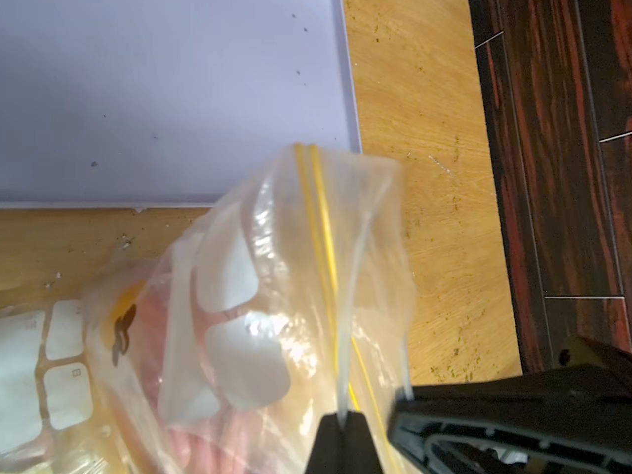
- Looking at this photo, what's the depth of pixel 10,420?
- Approximately 15 centimetres.
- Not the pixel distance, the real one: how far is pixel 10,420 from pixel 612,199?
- Approximately 68 centimetres.
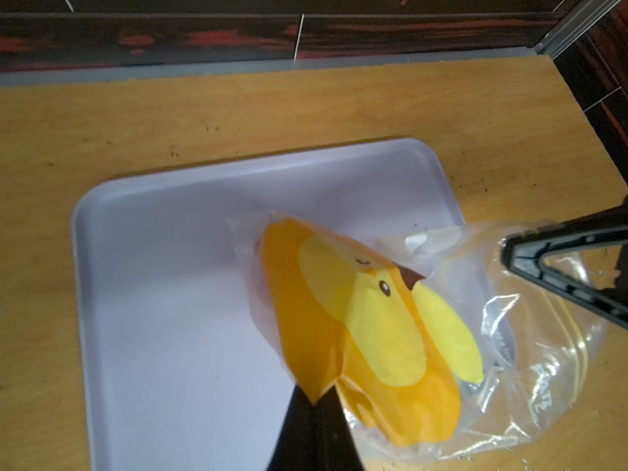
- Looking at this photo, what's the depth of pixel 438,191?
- Approximately 33 centimetres.
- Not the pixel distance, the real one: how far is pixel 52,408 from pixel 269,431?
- Approximately 16 centimetres.
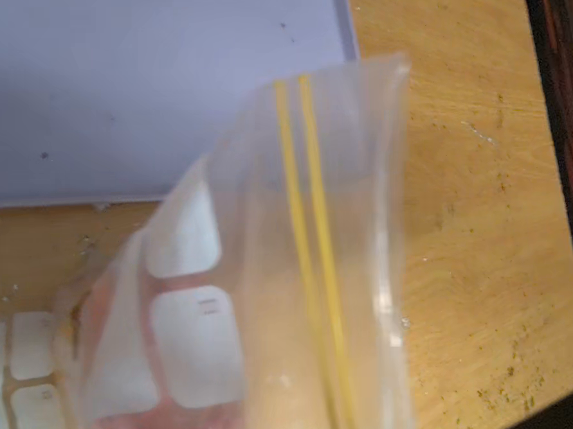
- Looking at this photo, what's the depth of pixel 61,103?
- Approximately 24 centimetres.
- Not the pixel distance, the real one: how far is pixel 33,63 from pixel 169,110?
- Approximately 7 centimetres.
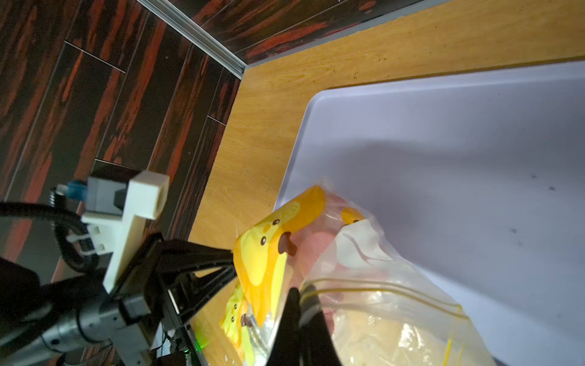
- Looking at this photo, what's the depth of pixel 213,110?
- Approximately 73 centimetres.
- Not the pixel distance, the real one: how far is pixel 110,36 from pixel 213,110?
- Approximately 30 centimetres.
